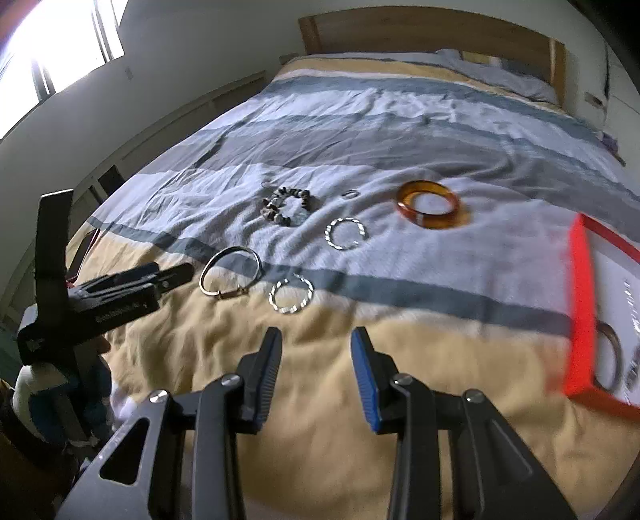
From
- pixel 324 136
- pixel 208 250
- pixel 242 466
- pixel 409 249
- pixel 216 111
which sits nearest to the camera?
pixel 242 466

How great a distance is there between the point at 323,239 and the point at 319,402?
0.512 ft

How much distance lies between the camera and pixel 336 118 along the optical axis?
479 mm

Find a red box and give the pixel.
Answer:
(579, 312)

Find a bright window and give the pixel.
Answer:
(60, 36)

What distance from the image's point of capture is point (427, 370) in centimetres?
14.5

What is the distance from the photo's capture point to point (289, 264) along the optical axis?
237 millimetres

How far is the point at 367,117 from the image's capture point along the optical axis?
460mm

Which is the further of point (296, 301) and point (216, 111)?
point (216, 111)

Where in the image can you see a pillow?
(499, 72)

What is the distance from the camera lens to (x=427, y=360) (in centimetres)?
14.9

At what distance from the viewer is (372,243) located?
23.0cm

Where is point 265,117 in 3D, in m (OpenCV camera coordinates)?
(-0.145, -0.433, 0.593)

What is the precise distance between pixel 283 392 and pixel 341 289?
0.318ft

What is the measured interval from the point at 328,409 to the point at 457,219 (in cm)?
22.1

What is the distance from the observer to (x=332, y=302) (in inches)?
7.94

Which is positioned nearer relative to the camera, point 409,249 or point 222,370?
point 222,370

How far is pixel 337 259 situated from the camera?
0.749 ft

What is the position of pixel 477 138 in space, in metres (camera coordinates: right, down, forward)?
(0.311, -0.254, 0.350)

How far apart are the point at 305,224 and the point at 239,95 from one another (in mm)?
1824
